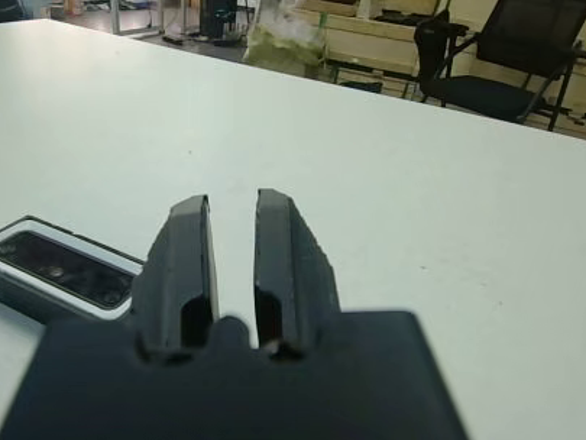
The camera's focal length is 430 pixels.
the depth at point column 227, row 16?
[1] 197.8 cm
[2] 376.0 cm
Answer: [2] 376.0 cm
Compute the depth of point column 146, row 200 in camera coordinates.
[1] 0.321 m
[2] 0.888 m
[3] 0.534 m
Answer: [1] 0.321 m
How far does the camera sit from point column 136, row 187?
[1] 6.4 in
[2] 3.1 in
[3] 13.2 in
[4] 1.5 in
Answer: [3] 13.2 in
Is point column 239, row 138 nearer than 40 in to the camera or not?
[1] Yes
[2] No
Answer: [1] Yes
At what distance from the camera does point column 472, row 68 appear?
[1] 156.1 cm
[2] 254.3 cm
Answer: [2] 254.3 cm
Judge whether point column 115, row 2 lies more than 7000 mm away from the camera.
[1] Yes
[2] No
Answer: [2] No
